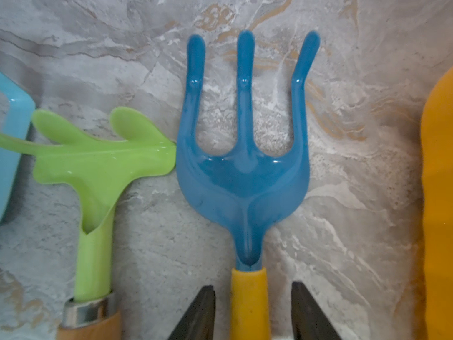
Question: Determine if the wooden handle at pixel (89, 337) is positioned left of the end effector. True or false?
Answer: True

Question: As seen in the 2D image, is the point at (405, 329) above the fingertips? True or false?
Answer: False

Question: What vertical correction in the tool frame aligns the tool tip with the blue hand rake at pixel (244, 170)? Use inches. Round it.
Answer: Up: 2 inches

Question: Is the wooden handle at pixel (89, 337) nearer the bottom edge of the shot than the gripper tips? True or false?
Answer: True

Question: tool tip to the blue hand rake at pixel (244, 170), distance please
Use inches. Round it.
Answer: 2 inches

